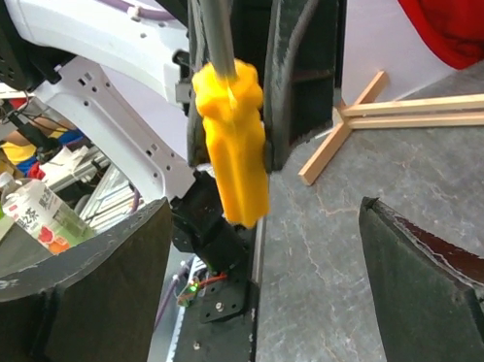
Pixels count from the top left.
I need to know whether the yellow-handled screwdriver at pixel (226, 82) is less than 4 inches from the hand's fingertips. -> yes
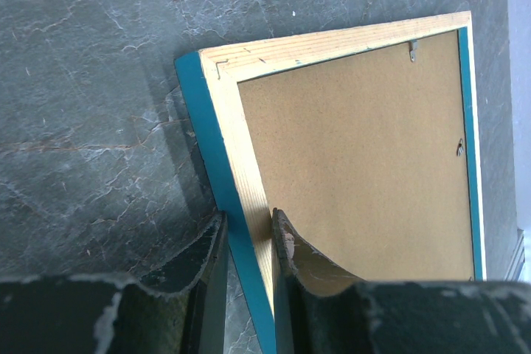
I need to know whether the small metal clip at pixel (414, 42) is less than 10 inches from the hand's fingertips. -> yes
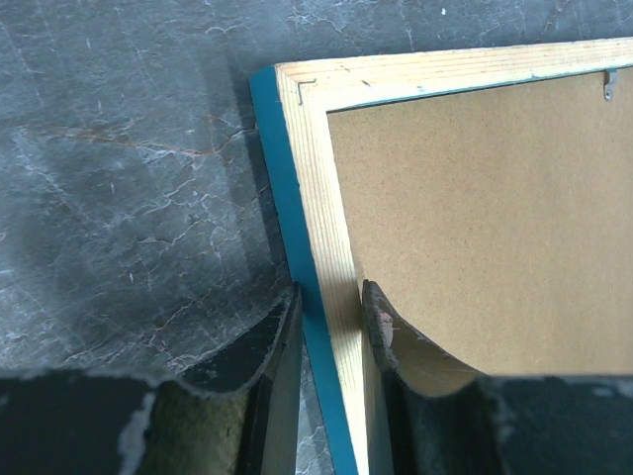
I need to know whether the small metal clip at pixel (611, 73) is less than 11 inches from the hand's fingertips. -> yes
